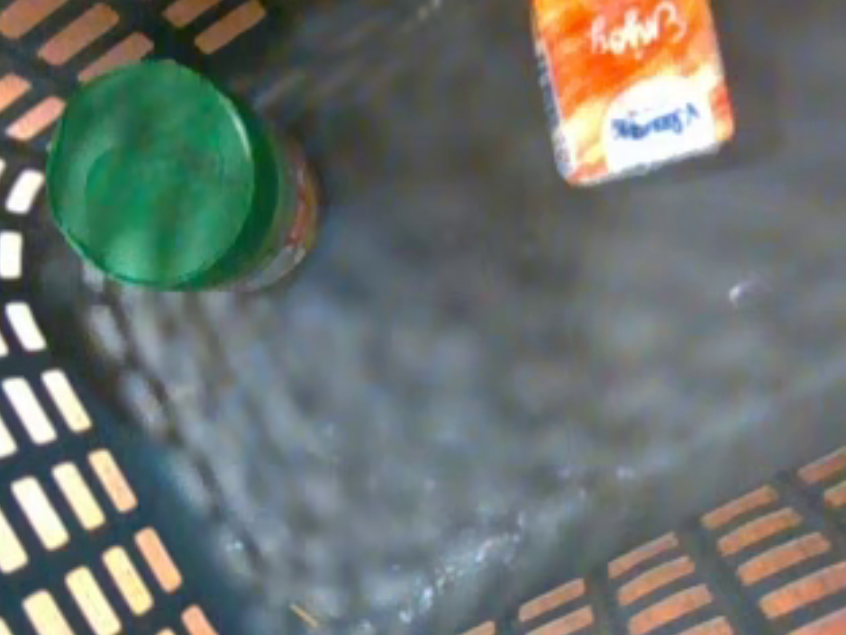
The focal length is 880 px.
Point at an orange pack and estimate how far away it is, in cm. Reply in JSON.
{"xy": [628, 52], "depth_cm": 30.4}
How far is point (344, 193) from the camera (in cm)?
33.8
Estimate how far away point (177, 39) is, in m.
0.301
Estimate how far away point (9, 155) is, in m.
0.317
